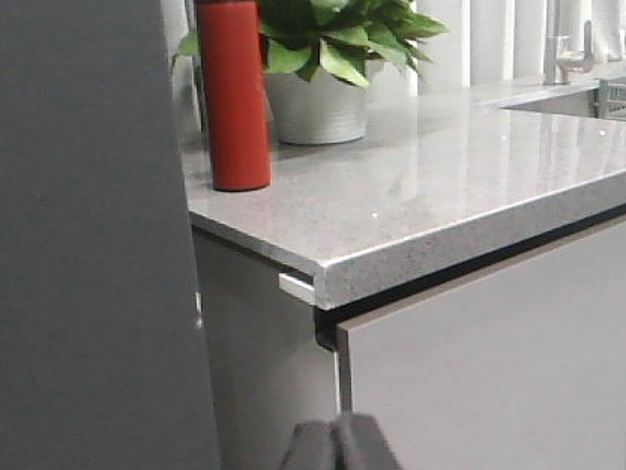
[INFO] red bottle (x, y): (231, 77)
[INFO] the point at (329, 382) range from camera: 702 millimeters
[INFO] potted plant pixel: (325, 9)
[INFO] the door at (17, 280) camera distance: 403 millimeters
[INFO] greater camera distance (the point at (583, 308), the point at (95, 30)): the point at (583, 308)
